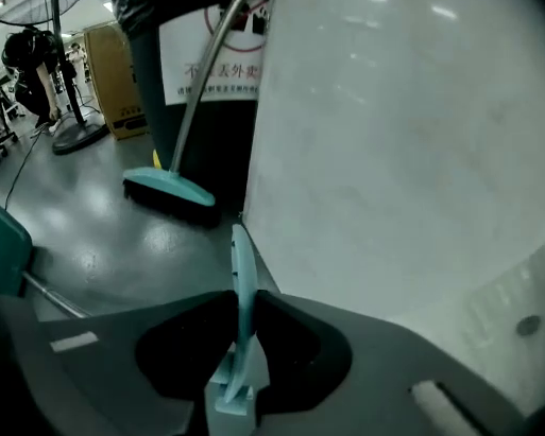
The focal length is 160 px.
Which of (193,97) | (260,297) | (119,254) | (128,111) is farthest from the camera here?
(128,111)

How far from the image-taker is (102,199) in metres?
0.307

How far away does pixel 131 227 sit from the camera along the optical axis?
0.294m

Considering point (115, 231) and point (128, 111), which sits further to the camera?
point (128, 111)

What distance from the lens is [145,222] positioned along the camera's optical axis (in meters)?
0.309

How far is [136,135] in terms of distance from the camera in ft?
1.590

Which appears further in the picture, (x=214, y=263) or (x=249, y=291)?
(x=214, y=263)

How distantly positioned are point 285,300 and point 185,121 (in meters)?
0.263

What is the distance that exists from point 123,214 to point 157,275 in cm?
19.5

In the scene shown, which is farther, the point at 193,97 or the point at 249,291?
the point at 193,97

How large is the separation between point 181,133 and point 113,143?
58.0cm

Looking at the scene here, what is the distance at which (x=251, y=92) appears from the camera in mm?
218

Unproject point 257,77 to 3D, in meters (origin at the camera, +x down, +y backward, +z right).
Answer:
(-0.218, -0.203, -0.017)

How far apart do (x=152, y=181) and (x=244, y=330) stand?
0.327m

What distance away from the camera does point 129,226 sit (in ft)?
0.962

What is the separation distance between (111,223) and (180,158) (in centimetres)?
26.7

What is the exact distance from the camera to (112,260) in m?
0.244

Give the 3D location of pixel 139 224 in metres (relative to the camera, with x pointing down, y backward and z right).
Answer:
(0.015, -0.303, -0.310)

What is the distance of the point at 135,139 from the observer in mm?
469

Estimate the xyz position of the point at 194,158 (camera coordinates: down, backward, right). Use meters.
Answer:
(-0.114, -0.271, -0.144)

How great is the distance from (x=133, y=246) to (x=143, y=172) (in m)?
0.167

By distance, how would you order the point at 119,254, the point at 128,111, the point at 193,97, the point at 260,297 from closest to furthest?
the point at 260,297 → the point at 193,97 → the point at 119,254 → the point at 128,111

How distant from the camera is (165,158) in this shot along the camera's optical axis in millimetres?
263
